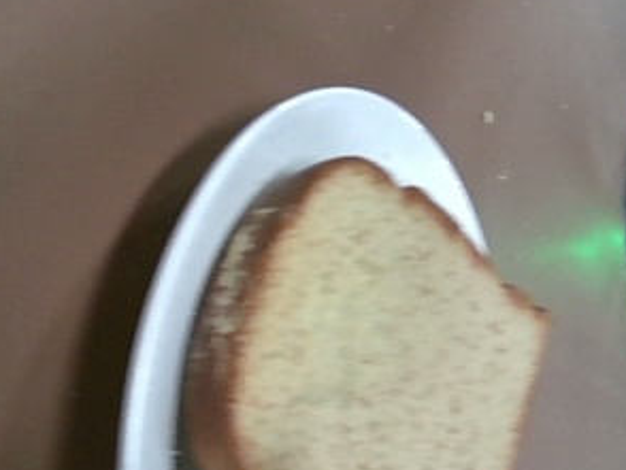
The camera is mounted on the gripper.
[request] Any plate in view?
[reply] Yes.
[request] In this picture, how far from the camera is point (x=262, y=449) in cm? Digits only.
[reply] 20.8
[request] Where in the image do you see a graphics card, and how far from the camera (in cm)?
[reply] Not in view.
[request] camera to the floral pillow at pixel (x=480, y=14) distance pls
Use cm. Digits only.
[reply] Not in the image.
